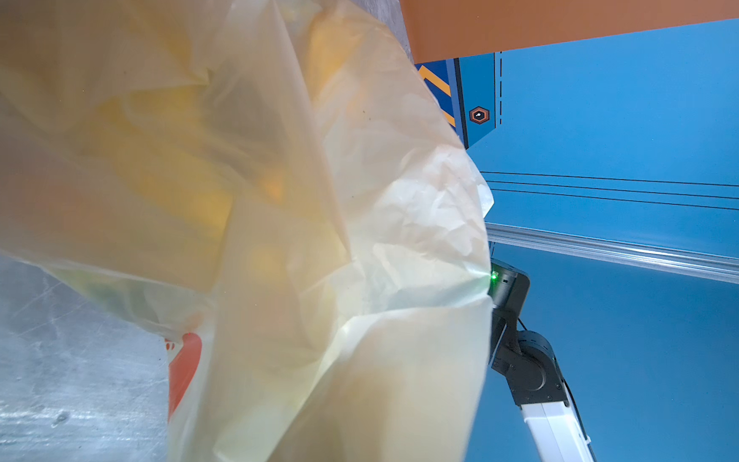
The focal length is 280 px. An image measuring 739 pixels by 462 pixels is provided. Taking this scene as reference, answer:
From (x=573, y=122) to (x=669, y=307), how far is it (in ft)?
1.819

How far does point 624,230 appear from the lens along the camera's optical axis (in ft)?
2.552

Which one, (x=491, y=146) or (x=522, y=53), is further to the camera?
(x=491, y=146)

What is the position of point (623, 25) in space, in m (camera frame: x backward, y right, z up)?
(-0.435, 0.377, 0.285)

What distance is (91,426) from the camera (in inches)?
7.94

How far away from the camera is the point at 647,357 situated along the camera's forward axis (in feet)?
2.347

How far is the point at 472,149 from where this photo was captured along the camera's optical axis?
2.449 feet

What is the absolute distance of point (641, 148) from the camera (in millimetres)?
579

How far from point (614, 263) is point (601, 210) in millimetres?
194

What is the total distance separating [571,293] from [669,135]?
1.475 ft

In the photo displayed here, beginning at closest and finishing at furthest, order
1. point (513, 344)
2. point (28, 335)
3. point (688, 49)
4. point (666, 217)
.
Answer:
point (28, 335)
point (513, 344)
point (688, 49)
point (666, 217)

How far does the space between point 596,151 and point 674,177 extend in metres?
0.157

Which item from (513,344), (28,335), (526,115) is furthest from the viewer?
(526,115)

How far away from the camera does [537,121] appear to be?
61.5 cm

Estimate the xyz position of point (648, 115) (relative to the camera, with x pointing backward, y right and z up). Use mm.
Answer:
(-526, 502, 194)

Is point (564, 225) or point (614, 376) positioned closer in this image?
point (614, 376)

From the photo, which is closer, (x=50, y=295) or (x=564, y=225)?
(x=50, y=295)

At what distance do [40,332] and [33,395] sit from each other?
39mm

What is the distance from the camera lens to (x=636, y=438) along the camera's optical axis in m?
0.656

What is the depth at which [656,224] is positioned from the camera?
72.0 centimetres

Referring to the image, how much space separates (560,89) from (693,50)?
162 mm

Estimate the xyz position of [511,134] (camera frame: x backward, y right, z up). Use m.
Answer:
(-0.667, 0.328, 0.208)

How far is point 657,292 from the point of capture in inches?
30.28
